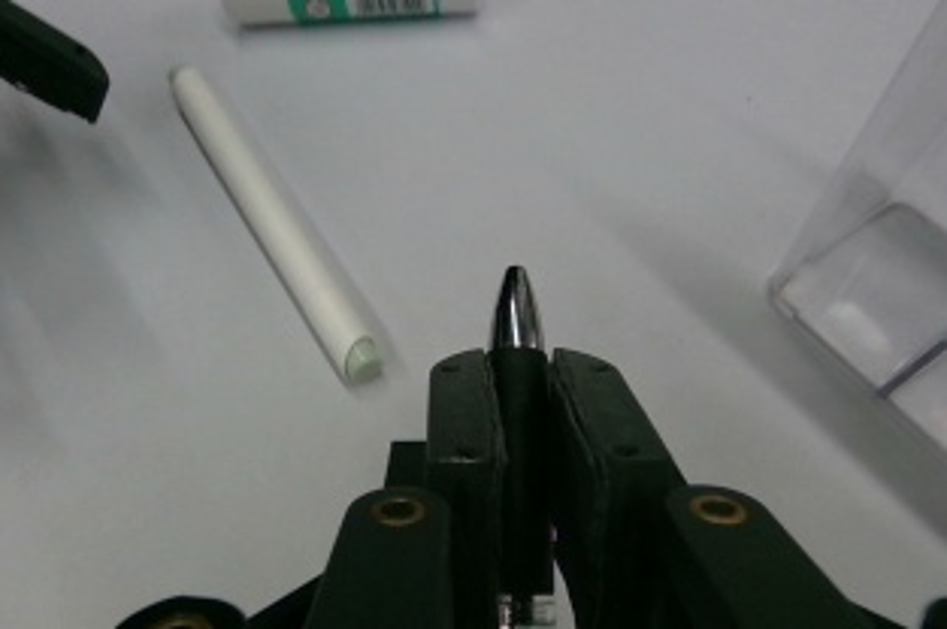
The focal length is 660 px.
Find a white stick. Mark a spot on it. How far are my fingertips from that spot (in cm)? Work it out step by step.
Where the fingertips would meet: at (513, 400), depth ~ 11.2 cm
White stick: at (273, 216), depth ~ 20.4 cm
Forward = object depth - fingertip depth = 20.4 - 11.2 = 9.2 cm
Right of the fingertips ~ -6.7 cm
Down from the fingertips ~ -5.2 cm
Distance = sqrt(forward**2 + right**2 + down**2) = sqrt(9.2**2 + (-6.7)**2 + (-5.2)**2) = 12.5 cm
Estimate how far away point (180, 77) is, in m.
0.234
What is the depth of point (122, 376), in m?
0.193
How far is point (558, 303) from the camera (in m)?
0.193
